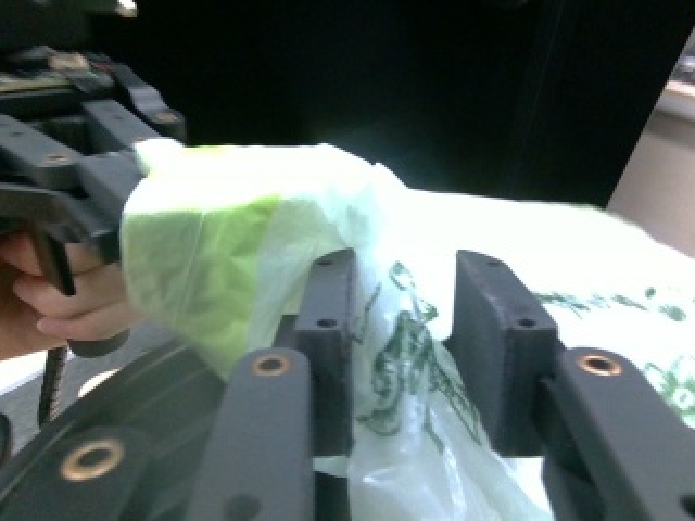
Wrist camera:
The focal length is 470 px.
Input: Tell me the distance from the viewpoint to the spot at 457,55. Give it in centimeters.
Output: 148 centimeters
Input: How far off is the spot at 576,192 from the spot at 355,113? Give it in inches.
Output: 29 inches
